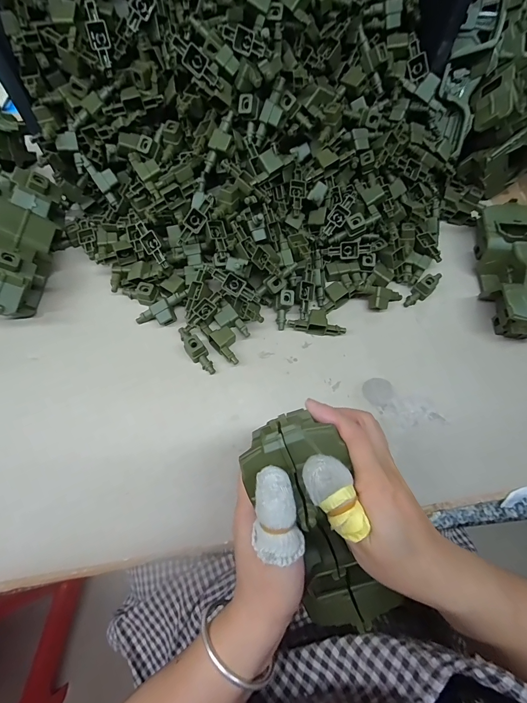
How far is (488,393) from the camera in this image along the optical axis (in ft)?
1.260

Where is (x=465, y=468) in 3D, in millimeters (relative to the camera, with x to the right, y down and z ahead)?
(216, 125, 347)

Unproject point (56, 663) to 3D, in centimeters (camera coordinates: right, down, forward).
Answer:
(-50.4, 75.8, 79.3)

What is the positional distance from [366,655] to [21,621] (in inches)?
42.28

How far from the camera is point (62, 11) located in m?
0.338

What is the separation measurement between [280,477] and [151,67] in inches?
17.61

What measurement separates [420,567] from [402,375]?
0.211 metres

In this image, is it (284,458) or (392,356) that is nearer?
(284,458)

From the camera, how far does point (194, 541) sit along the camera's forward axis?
1.029 ft

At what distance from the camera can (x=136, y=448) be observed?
34.7 centimetres

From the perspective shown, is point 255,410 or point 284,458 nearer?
point 284,458

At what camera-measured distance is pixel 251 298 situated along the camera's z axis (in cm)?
37.9

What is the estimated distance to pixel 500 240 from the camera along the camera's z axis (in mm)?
400

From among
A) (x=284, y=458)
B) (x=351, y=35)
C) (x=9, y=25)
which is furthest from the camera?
(x=351, y=35)

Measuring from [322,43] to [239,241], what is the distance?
256 mm

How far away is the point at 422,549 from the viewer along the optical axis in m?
0.209

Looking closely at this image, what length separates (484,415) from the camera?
371 mm

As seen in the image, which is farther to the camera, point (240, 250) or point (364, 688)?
point (240, 250)

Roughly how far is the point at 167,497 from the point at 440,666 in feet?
0.817

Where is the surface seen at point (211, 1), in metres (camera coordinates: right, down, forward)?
(-0.056, -0.376, 0.350)

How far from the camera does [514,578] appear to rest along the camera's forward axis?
0.261 m

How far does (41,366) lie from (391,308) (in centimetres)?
42.8

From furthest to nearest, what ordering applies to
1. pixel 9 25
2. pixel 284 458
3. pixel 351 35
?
1. pixel 351 35
2. pixel 9 25
3. pixel 284 458
